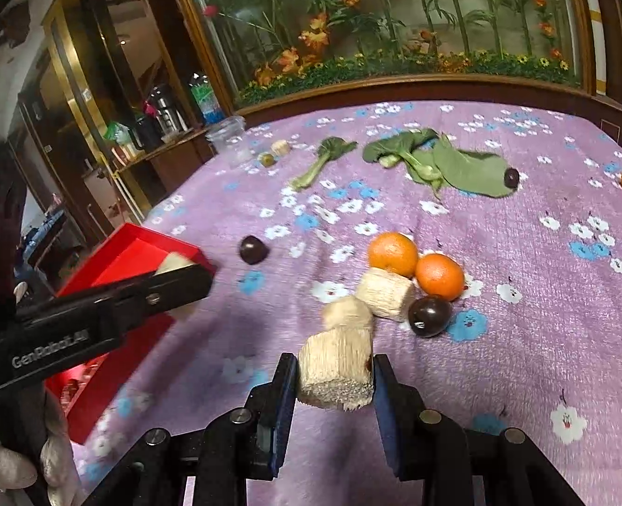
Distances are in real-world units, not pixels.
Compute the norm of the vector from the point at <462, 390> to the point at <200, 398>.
Just about 0.172m.

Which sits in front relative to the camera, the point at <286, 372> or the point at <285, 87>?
It looks like the point at <286, 372> is nearer.

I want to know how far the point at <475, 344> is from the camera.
Looks like 0.145m.

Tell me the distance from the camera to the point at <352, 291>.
Close to 0.207m.

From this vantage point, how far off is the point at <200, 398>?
It's 0.173m away.

